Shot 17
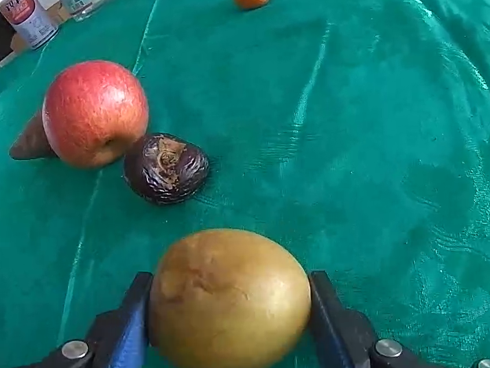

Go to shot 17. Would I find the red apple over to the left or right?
Left.

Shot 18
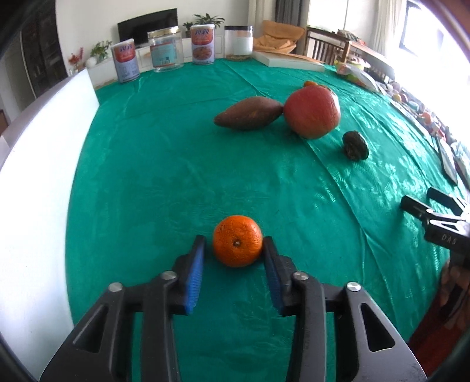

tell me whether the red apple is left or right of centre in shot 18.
Right.

